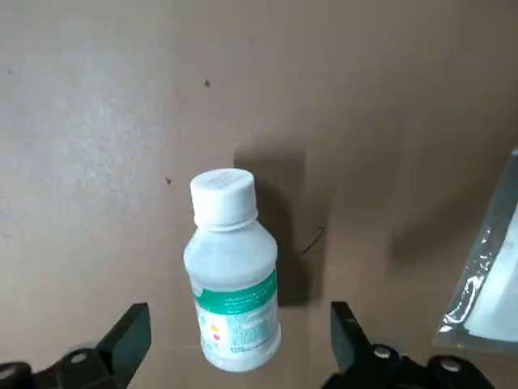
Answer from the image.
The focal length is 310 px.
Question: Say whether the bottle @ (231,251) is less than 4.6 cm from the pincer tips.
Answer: Yes

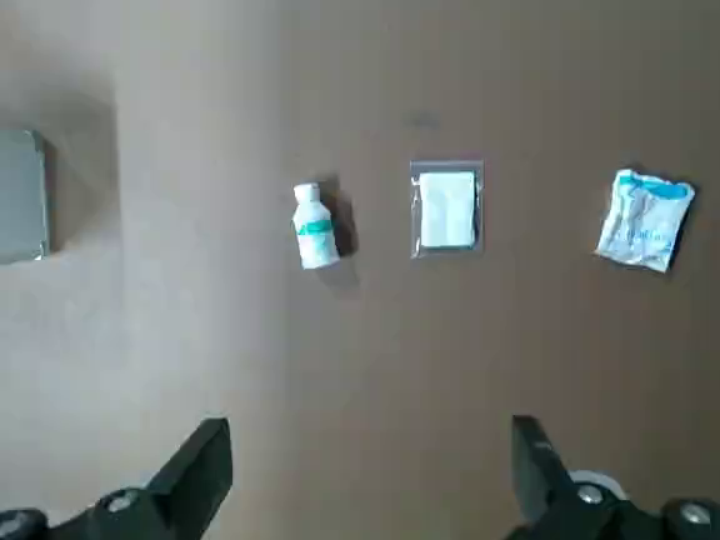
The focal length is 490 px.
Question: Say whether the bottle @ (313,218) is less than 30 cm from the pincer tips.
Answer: No

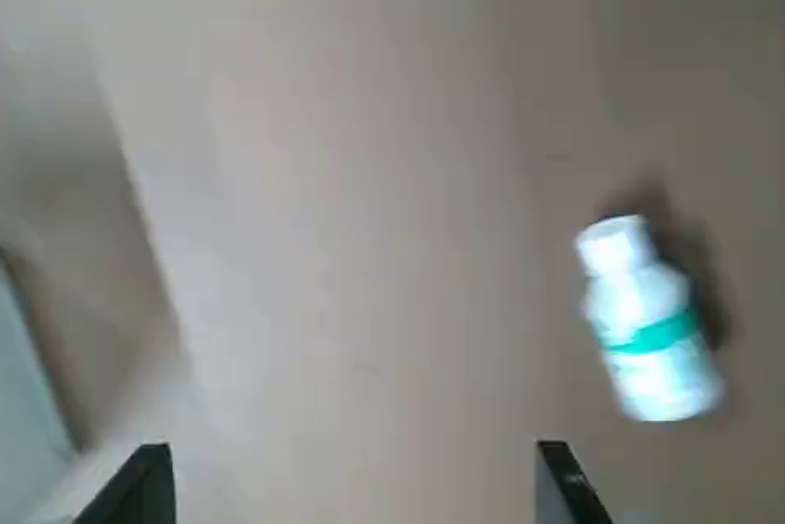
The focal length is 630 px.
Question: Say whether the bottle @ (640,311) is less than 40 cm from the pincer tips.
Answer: Yes

